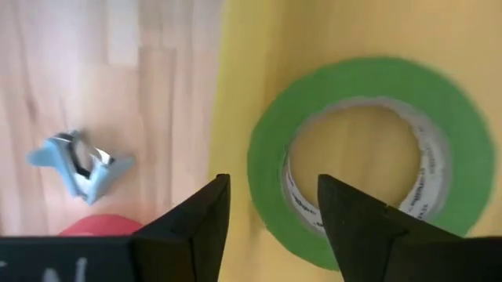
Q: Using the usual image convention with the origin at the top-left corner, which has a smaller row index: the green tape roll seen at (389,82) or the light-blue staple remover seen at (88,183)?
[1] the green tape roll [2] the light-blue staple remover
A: 1
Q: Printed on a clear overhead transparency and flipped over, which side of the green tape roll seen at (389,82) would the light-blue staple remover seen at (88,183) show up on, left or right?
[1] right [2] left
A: 1
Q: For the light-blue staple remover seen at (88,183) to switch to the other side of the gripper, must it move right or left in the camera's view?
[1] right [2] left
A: 1
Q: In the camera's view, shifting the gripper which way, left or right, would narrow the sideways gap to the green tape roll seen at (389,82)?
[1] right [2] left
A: 1
